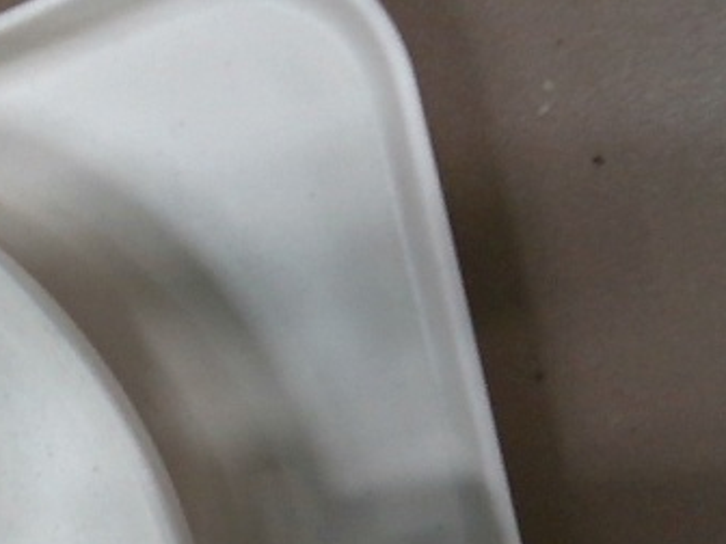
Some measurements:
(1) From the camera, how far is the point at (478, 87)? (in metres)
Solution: 0.142
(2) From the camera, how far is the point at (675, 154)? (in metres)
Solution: 0.136
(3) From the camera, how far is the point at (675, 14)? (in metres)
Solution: 0.134
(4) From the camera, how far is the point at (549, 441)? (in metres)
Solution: 0.145
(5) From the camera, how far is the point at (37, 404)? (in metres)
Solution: 0.166
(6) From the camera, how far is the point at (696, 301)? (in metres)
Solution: 0.138
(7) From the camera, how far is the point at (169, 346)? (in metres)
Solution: 0.158
